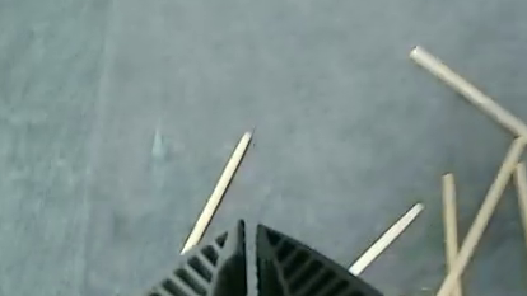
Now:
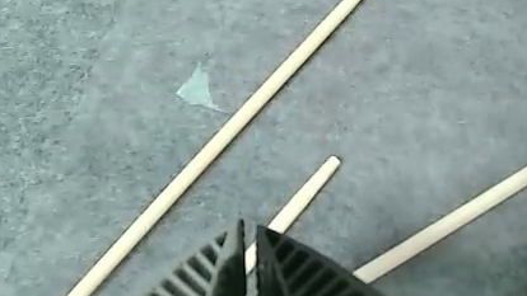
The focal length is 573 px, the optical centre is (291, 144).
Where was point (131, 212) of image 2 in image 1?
out of view
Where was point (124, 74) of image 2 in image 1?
[97, 242]
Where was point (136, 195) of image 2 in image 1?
out of view
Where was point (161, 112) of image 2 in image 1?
[129, 264]
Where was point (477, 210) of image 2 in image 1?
hidden
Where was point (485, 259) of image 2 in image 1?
out of view
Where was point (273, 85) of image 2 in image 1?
[200, 227]
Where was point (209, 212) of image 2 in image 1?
out of view
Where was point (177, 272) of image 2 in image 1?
on the gripper
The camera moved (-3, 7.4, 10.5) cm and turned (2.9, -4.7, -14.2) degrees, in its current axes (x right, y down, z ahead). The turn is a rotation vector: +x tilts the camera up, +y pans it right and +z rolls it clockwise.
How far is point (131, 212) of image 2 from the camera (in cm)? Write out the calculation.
Same point in image 1: out of view, so can't triangulate
Estimated depth: about 20.3 cm
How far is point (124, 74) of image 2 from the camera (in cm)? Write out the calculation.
Same point in image 1: (97, 242)
Lens distortion: small
With the camera's turn undone = (97, 242) rotated by (-2.9, 4.7, 14.2) degrees = (125, 225)
Disparity in y = 225 - 74 = 151 px
Pixels from centre = 225 - 144 = 81 px
Depth = (focal length * move down - pixels from centre * move ahead) / disparity = (573 * 7.4 - 81 * 10.5) / 151 = (4240.2 - 850.5) / 151 = 3389.7 / 151 = 22.4 cm
